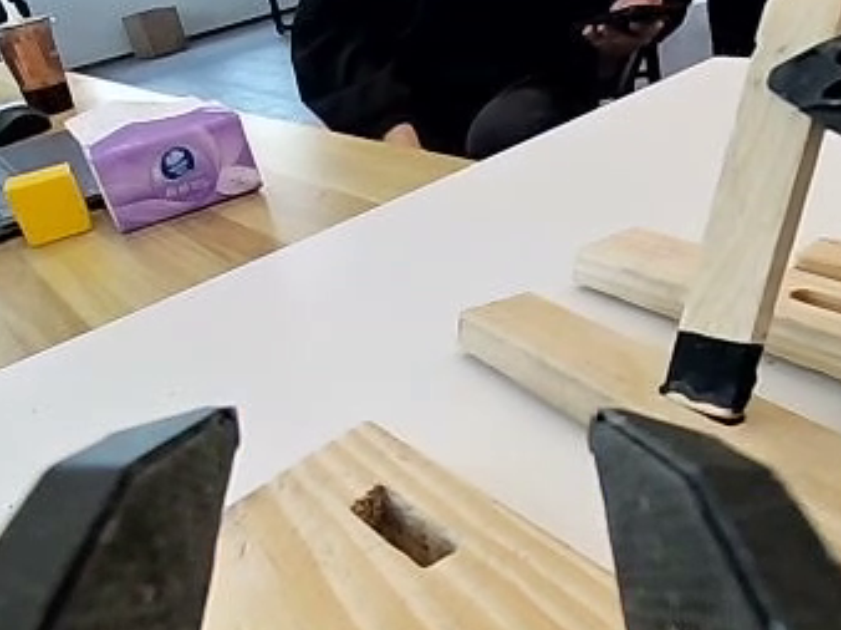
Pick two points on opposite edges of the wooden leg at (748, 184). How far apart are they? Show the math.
True span: about 2.4 cm
Edge pixels: (720, 177), (802, 199)
Span in pixels = sqrt((802 - 720)^2 + (199 - 177)^2) = 85 px
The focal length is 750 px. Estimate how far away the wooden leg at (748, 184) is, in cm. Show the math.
Depth = focal length * true span / span in pixels = 750 * 2.4 / 85 = 21.2 cm
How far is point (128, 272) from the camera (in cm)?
53.1
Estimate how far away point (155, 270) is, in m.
0.526
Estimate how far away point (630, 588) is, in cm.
8.5
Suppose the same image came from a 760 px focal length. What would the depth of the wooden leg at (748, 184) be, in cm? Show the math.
Depth = focal length * true span / span in pixels = 760 * 2.4 / 85 = 21.5 cm
